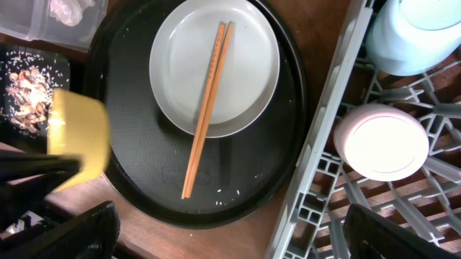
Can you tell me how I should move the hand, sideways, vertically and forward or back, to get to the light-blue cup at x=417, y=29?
Right: 134 millimeters; up: 68 millimeters; forward: 109 millimeters

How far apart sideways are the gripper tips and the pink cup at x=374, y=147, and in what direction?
Right: 114 millimeters

